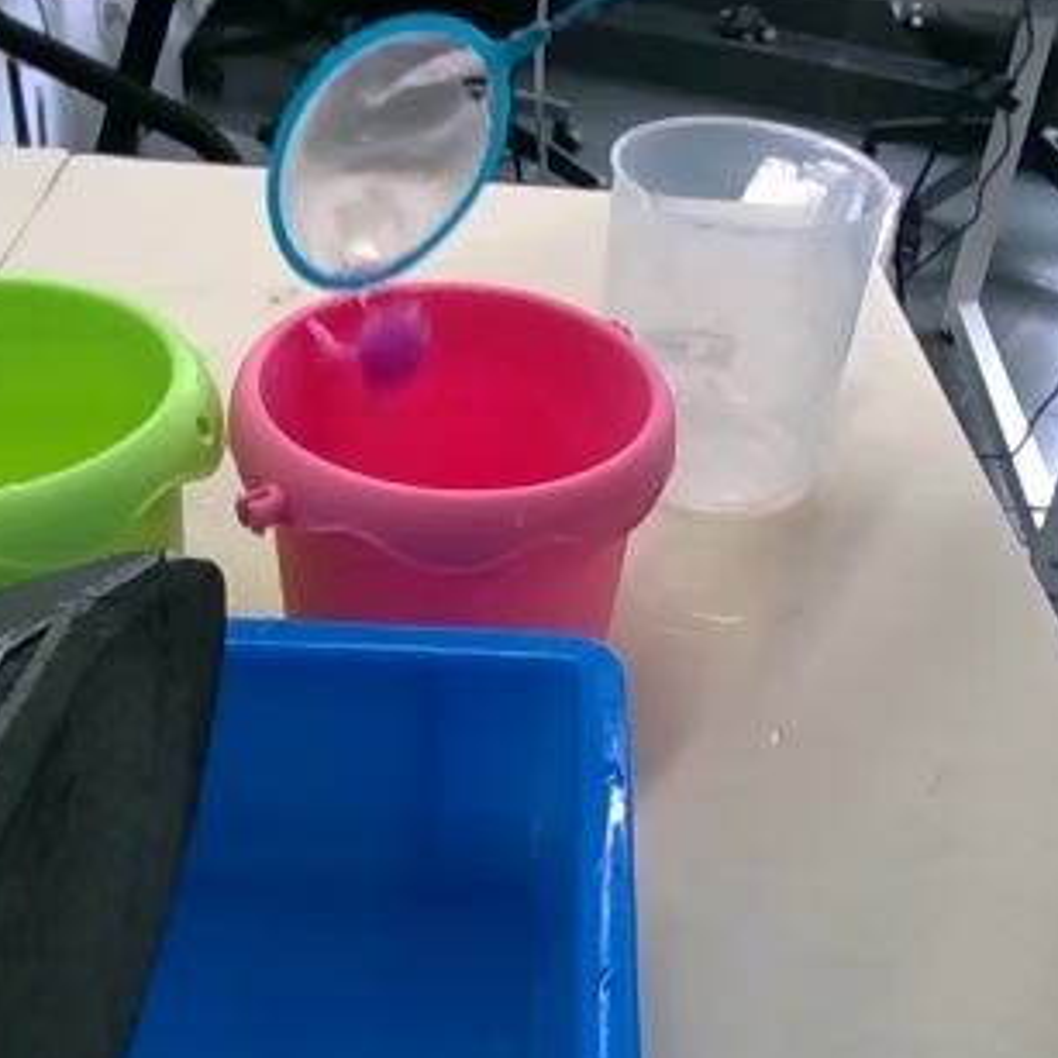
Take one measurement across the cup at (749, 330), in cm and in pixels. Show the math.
True size ≈ 13.0 cm
Edges: (743, 512), (756, 123)
Apparent size = √((756 - 743)² + (512 - 123)²) = 389 px
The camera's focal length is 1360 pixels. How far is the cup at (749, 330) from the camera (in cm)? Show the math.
Depth = focal length · true size / apparent size = 1360 · 13.0 / 389 = 45.4 cm
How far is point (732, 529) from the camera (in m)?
0.48
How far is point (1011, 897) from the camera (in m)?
0.35
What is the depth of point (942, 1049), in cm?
30.5
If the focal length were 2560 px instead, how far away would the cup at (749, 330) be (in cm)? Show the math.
Depth = focal length · true size / apparent size = 2560 · 13.0 / 389 = 85.6 cm
